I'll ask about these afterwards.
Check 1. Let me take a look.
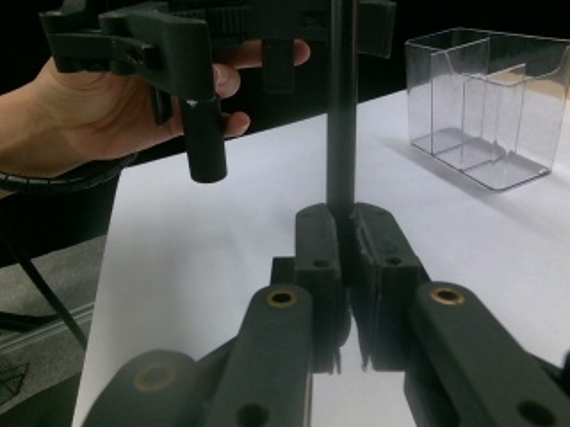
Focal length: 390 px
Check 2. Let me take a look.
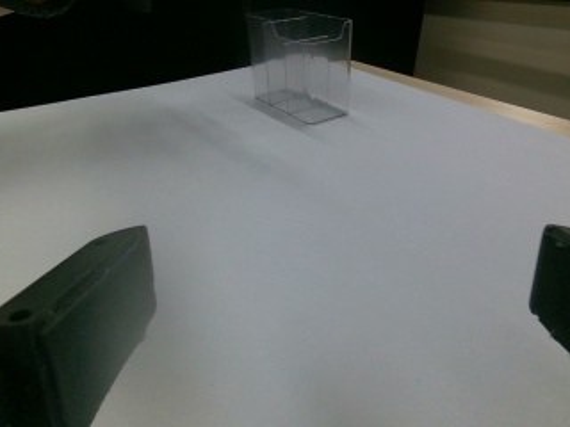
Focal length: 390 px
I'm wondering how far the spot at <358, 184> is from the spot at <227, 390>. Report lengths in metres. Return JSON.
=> {"result_m": 0.196}
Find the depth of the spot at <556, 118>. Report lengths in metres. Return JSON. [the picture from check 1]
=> {"result_m": 0.268}
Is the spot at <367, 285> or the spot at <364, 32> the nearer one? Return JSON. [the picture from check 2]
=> {"result": "spot at <367, 285>"}
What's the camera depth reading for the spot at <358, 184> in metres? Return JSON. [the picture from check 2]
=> {"result_m": 0.318}
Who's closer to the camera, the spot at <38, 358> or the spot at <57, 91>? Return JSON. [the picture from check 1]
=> {"result": "spot at <57, 91>"}
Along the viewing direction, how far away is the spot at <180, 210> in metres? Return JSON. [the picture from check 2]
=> {"result_m": 0.301}
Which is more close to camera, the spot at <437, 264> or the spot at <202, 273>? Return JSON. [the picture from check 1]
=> {"result": "spot at <437, 264>"}
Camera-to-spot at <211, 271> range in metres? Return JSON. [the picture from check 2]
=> {"result_m": 0.242}
